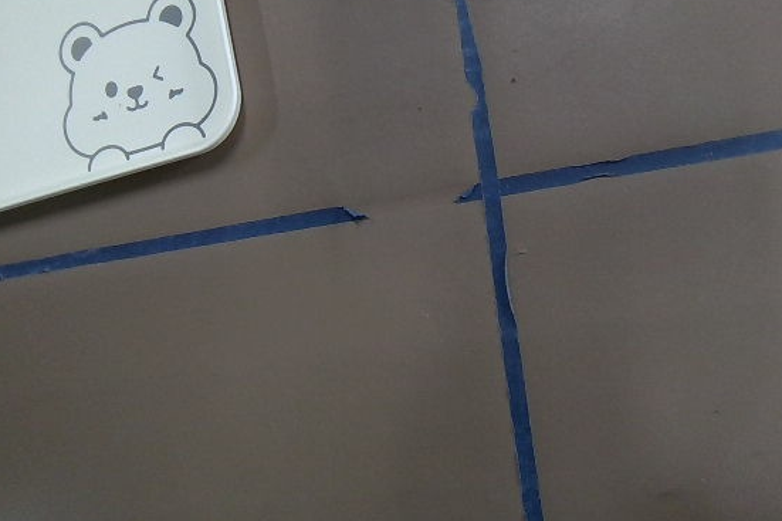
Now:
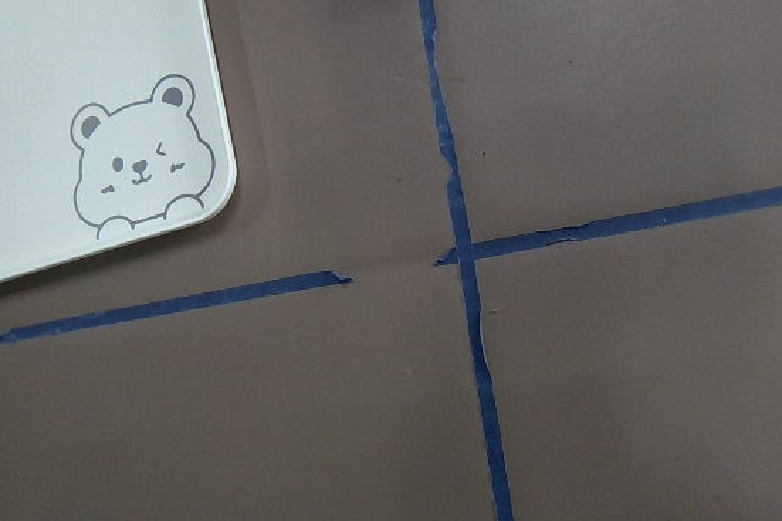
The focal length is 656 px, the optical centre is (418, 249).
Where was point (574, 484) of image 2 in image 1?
[603, 437]
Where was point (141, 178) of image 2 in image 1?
[136, 104]
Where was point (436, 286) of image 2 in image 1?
[458, 224]
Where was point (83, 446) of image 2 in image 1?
[75, 391]
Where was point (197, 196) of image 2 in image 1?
[198, 125]
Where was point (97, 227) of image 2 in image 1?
[89, 158]
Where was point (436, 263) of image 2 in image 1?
[458, 199]
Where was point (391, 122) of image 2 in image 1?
[411, 45]
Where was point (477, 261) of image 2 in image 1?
[504, 198]
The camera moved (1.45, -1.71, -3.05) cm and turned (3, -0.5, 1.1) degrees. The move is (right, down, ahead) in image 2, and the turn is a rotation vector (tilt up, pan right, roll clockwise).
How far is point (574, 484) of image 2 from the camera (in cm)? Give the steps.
Same point in image 1: (603, 437)
Lens distortion: small
With the camera's turn undone = (603, 437) rotated by (-3, 0.5, -1.1) degrees = (616, 472)
Parallax in x = 616 - 574 = 42 px
Pixels from centre = 616 - 418 = 198 px
Depth = (focal length × move right - pixels from centre × move ahead) / parallax = (656 × 1.45 - 198 × (-3.05)) / 42 = (951.2 - (-603.9)) / 42 = 1555.1 / 42 = 37.0 cm
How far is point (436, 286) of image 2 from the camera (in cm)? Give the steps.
Same point in image 1: (458, 224)
Lens distortion: small
With the camera's turn undone = (458, 224) rotated by (-3, 0.5, -1.1) degrees = (464, 258)
Parallax in x = 464 - 436 = 28 px
Pixels from centre = 464 - 418 = 46 px
Depth = (focal length × move right - pixels from centre × move ahead) / parallax = (656 × 1.45 - 46 × (-3.05)) / 28 = (951.2 - (-140.3)) / 28 = 1091.5 / 28 = 39.0 cm
